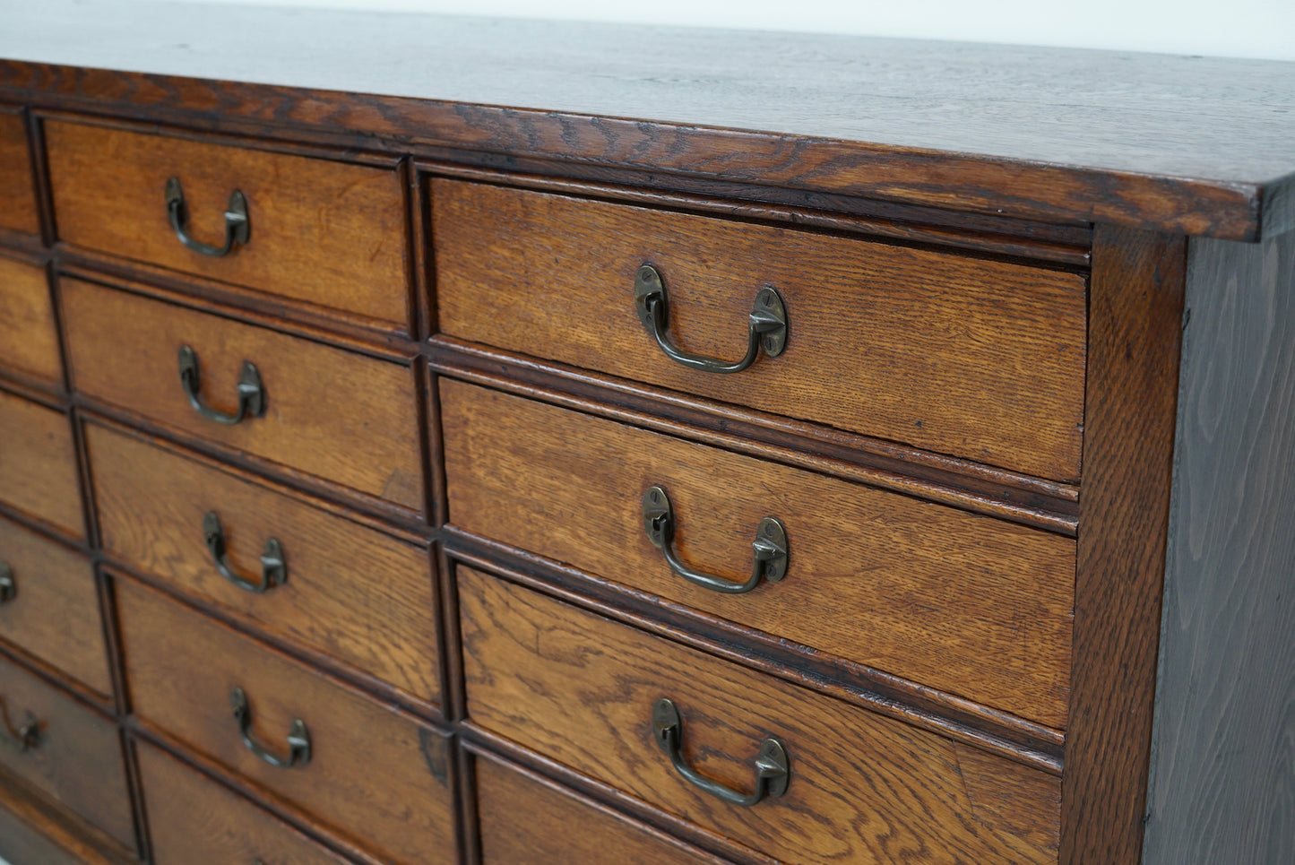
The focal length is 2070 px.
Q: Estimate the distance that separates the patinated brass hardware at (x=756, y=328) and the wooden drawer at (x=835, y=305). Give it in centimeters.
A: 5.5 centimeters
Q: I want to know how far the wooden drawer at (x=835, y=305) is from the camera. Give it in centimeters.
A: 119.4 centimeters
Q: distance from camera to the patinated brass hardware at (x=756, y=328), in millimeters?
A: 1224 millimeters
